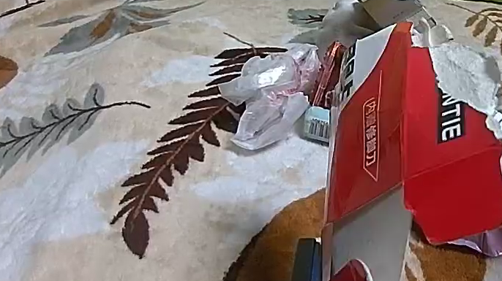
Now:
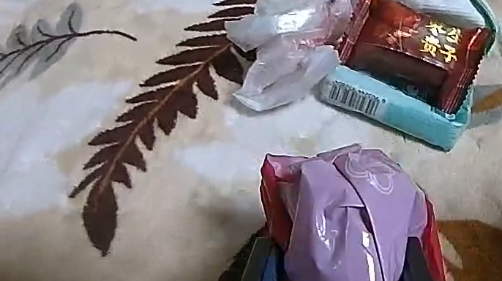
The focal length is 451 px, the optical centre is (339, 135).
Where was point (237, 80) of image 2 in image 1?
[233, 130]
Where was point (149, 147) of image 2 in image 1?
[169, 184]
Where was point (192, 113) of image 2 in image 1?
[200, 158]
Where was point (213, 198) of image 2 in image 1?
[221, 215]
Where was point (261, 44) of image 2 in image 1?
[248, 98]
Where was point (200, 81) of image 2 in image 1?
[204, 134]
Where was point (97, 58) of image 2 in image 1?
[121, 124]
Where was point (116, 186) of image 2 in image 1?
[146, 212]
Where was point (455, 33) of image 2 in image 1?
hidden
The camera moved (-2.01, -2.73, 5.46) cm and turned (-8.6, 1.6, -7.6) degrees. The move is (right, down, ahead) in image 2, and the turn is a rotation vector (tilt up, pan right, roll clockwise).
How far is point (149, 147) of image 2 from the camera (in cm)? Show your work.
Same point in image 1: (169, 184)
Lens distortion: too large to triangulate
Estimated depth ≈ 18.6 cm
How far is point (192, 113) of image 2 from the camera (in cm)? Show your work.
Same point in image 1: (200, 158)
Lens distortion: too large to triangulate
Estimated depth ≈ 20.7 cm
